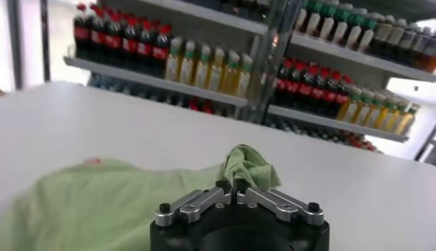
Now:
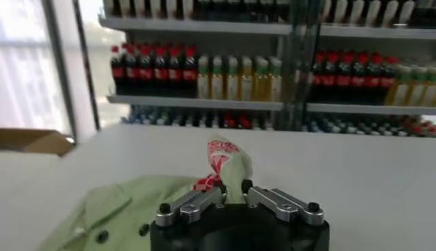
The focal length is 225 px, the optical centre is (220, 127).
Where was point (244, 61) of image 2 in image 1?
[217, 51]
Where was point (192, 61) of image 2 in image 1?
[164, 40]
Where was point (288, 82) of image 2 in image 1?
[255, 81]
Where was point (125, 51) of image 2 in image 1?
[93, 12]
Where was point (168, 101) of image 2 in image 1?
[132, 76]
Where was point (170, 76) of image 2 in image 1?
[139, 49]
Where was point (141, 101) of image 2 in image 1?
[103, 70]
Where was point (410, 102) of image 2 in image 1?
[357, 121]
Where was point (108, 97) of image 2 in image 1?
[66, 58]
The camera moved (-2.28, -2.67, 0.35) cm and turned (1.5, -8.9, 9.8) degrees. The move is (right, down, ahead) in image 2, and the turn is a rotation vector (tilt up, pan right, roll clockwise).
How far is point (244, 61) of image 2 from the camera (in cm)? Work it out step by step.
In image 1: (217, 51)
Lens distortion: small
Without the rotation = (217, 51) rotated by (-1.5, 8.9, -9.8) degrees = (239, 56)
Parallax in x = 239 − 244 = -5 px, too small to triangulate
Estimated depth ≈ 108.9 cm
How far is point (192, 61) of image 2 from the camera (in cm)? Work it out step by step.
In image 1: (164, 40)
Lens distortion: small
Without the rotation = (164, 40) rotated by (-1.5, 8.9, -9.8) degrees = (187, 57)
Parallax in x = 187 − 192 = -5 px, too small to triangulate
Estimated depth ≈ 108.0 cm
